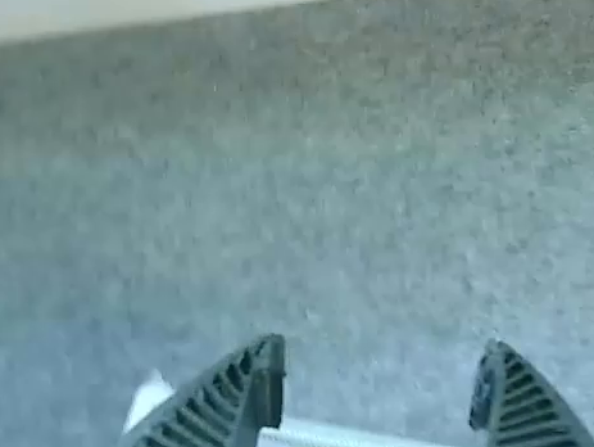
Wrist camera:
the pouch seen at (290, 438) depth (from camera): 271 mm
camera range to the spot at pixel (4, 269): 347 mm
distance camera to the spot at pixel (389, 192): 329 mm
the spot at pixel (128, 158) observed depth: 373 mm
camera proximity the spot at pixel (96, 434) vs the spot at pixel (580, 62): the spot at pixel (96, 434)
